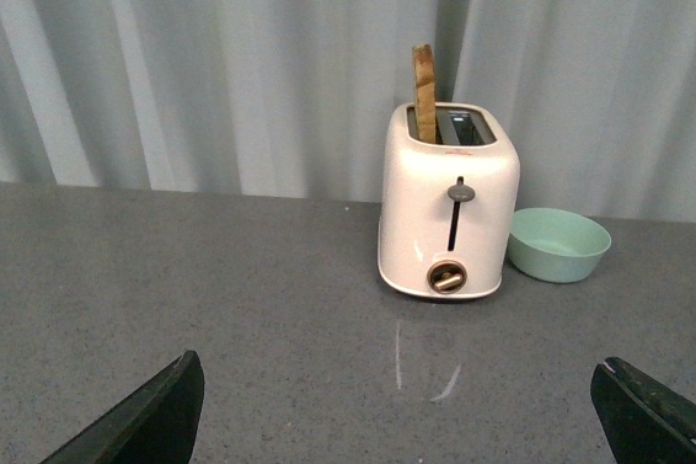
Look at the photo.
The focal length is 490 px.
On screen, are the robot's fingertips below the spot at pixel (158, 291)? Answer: Yes.
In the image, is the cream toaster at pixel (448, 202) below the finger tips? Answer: No.
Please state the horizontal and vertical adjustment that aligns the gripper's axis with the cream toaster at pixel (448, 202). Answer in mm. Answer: The gripper should go 83 millimetres to the right and 105 millimetres down.
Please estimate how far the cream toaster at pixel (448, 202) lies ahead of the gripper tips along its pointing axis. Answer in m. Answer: About 0.348 metres.
